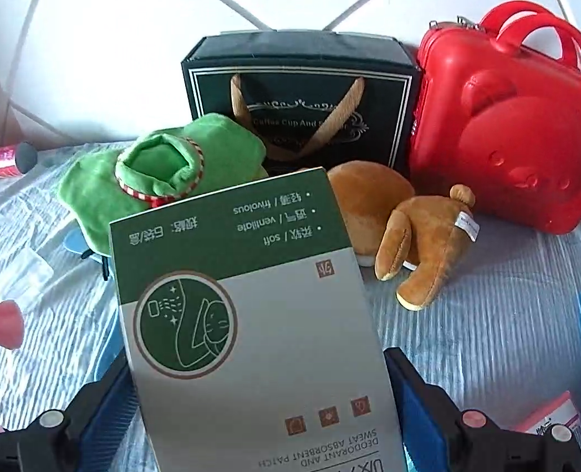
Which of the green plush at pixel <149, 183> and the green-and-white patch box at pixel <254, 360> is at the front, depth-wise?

the green-and-white patch box

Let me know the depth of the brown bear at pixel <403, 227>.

29.1cm

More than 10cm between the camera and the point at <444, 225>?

yes

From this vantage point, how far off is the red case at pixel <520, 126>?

29.7cm

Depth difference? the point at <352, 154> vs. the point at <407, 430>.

35.1cm

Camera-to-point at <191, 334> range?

8.5cm

